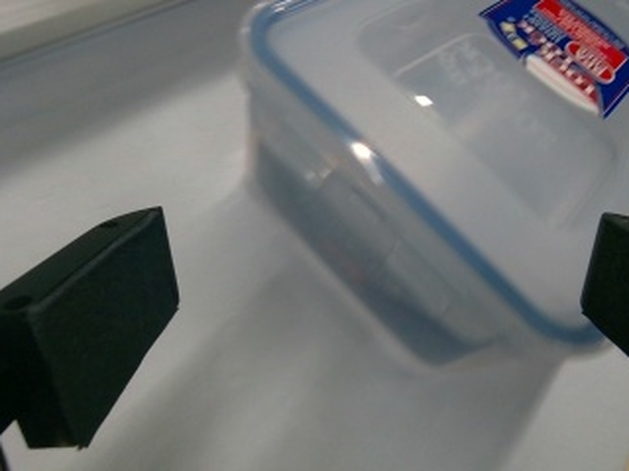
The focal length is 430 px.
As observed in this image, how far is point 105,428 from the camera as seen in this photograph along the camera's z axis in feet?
0.407

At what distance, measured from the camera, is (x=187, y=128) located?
6.97 inches

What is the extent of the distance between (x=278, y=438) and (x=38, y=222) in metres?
0.105

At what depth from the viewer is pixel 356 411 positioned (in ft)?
0.453

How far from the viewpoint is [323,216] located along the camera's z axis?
169mm

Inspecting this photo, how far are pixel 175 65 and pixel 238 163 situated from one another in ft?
0.186

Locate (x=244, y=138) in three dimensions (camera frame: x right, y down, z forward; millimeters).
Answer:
(-28, -40, 180)

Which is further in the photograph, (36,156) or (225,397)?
(36,156)

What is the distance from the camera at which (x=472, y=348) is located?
0.156m

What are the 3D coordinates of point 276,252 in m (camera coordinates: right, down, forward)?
(-0.014, 0.006, 0.159)

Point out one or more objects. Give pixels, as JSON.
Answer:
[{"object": "container", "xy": [482, 148]}]

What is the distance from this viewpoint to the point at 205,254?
15.4 centimetres

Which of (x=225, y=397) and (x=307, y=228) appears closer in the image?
(x=225, y=397)

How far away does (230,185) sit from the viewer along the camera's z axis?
0.169 m

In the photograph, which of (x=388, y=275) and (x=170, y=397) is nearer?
(x=170, y=397)

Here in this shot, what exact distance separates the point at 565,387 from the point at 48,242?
19.1 centimetres

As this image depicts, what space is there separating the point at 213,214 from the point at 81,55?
9.0cm

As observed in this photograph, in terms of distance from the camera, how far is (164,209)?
0.521 feet
